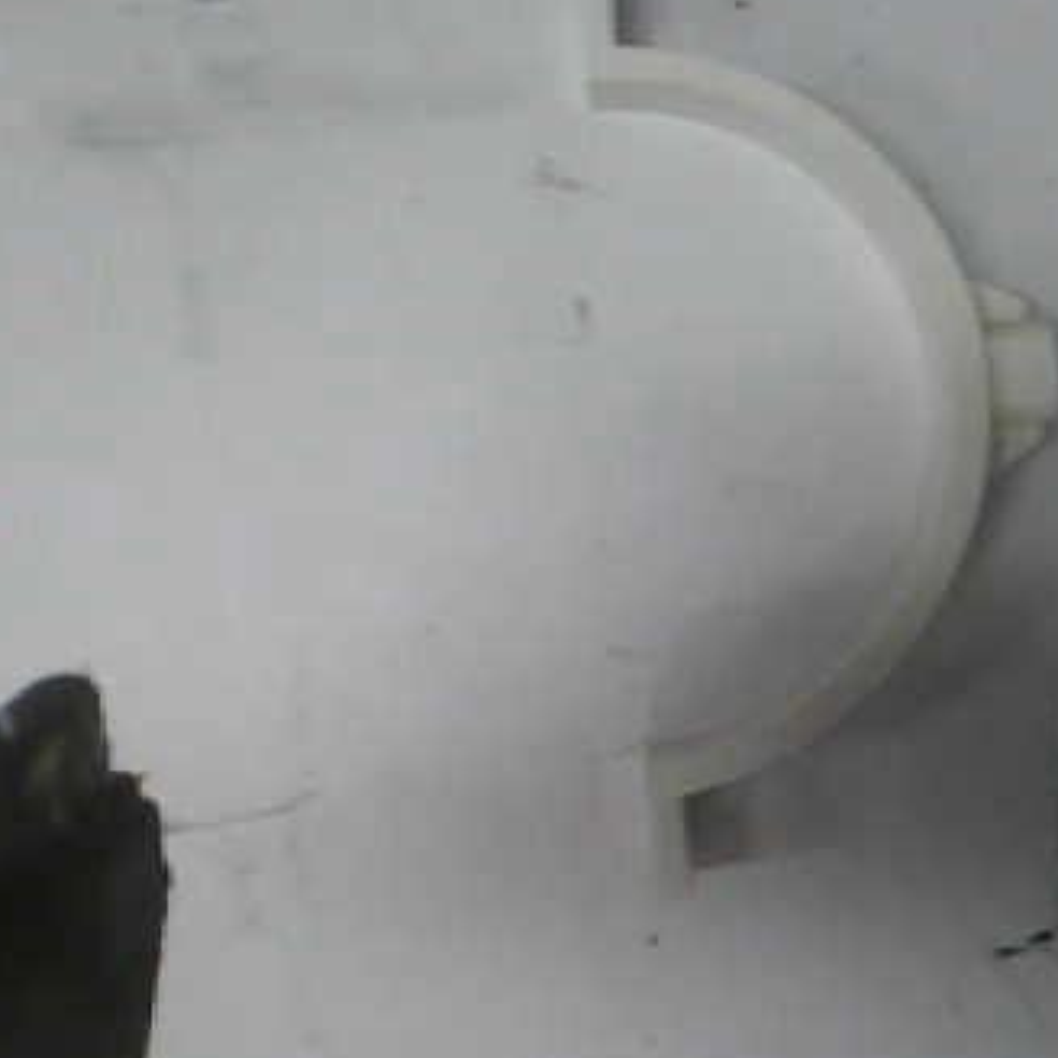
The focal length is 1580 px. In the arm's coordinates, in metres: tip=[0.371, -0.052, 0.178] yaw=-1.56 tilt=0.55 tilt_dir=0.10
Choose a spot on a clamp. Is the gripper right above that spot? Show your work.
Clamp: at (933, 333)
Going straight down, the gripper lands at: (656, 707)
Gap right in the image ≈ 0.050 m
Gap up in the image ≈ 0.061 m
Image right, in the arm's axes = (cos(yaw), sin(yaw)) = (cos(-1.56), sin(-1.56)) = (0.011, -1.000)
Image up, in the arm's axes = (-sin(yaw), cos(yaw)) = (1.000, 0.011)
Move = gap right × image right + gap up × image up = 0.050 × (0.011, -1.000) + 0.061 × (1.000, 0.011) = (0.062, -0.049) m
New position = tip + move = (0.371, -0.052) + (0.062, -0.049) = (0.433, -0.101) m
Distance to move = √(0.062² + (-0.049)²) = 0.079 m
Lined up (within 0.02 m)? 0.079 ≥ 0.02, so no
